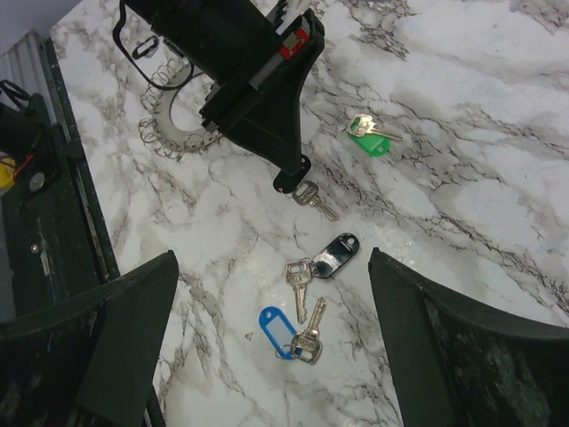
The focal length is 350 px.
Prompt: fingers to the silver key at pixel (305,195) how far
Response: 19.0 cm in a straight line.

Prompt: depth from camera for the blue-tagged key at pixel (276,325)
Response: I'd say 30.0 cm.

